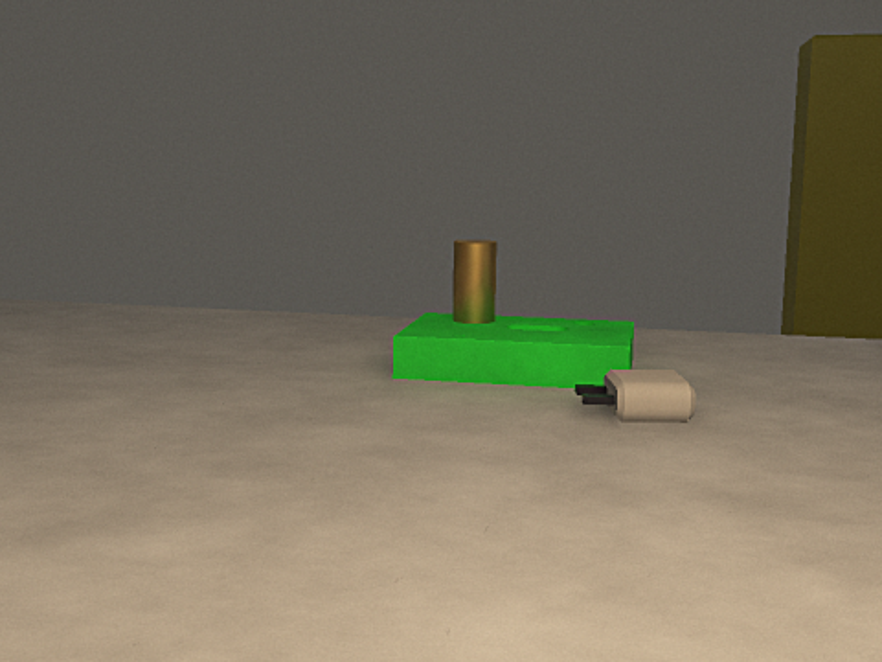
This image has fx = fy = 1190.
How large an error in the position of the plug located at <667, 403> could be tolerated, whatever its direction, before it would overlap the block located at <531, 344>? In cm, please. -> 3
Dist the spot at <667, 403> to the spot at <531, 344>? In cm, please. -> 11
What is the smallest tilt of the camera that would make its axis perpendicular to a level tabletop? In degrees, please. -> 81
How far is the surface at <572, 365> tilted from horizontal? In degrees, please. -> 90
